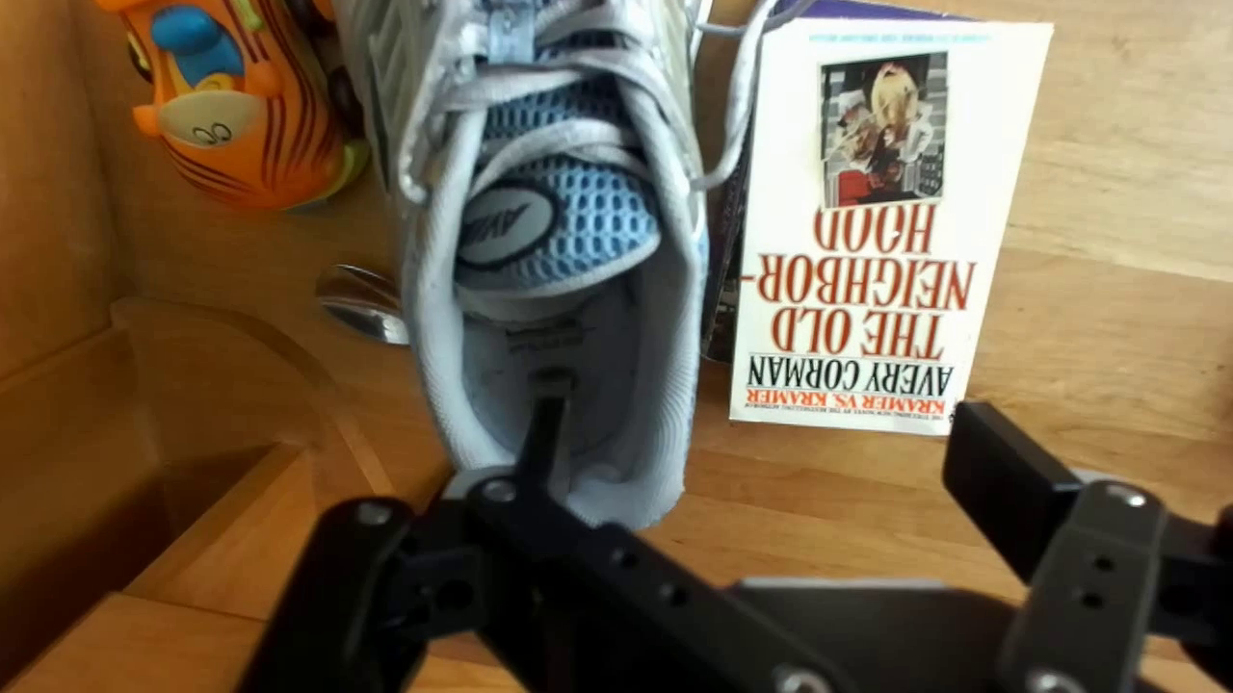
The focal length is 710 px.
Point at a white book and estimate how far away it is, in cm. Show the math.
Position in the image: (886, 260)
Edge pixels: (745, 204), (1002, 236)
Span in pixels = √((1002 - 745)² + (236 - 204)²) = 259 px
Physical span ≈ 10.6 cm
Depth = focal length · physical span / span in pixels = 710 · 10.6 / 259 = 29.1 cm
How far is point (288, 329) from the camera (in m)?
0.404
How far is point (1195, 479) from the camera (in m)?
0.375
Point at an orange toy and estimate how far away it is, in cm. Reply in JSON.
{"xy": [232, 115], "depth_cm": 29.8}
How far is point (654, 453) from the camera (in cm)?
18.6
